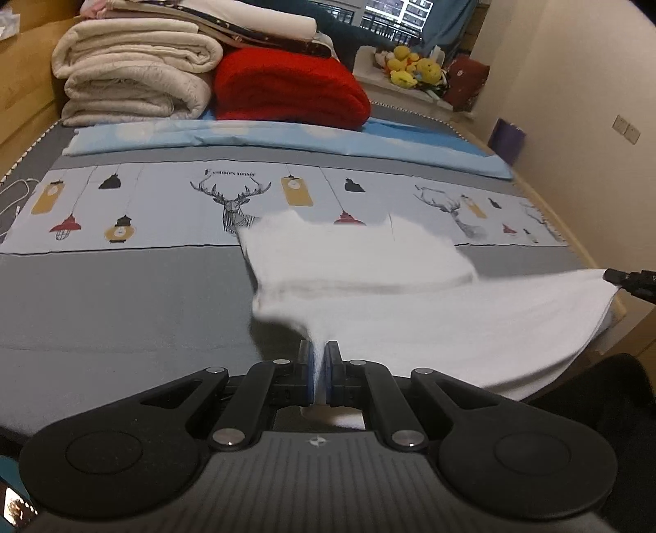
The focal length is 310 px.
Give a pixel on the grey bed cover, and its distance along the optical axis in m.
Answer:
[103, 312], 0.378 m

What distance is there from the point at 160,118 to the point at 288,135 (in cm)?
42.5

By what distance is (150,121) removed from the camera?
2.506 feet

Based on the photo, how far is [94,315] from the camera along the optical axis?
0.37 m

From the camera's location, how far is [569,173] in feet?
3.84

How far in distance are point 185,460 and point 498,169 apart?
1.55 meters

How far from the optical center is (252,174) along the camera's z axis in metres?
0.71

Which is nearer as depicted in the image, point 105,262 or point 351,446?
point 351,446

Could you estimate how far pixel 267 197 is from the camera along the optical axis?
2.175ft

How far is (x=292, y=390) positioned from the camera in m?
0.10

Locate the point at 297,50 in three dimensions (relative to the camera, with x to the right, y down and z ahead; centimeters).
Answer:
(-8.0, -79.2, 86.4)

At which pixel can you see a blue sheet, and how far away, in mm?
[287,140], 862 mm

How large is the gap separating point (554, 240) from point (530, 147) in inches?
32.73

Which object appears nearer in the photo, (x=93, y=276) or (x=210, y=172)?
(x=93, y=276)

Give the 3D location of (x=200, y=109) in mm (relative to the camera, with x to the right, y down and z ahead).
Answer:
(-378, -521, 808)

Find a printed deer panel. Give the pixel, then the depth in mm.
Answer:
(230,197), 630 mm

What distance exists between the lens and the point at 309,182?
0.75m

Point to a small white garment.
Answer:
(369, 287)

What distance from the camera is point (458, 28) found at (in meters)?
1.55

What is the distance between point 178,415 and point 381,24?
2.66 m

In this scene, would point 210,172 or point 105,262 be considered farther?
point 210,172

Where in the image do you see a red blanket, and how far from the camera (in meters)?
(287, 86), 0.864 meters
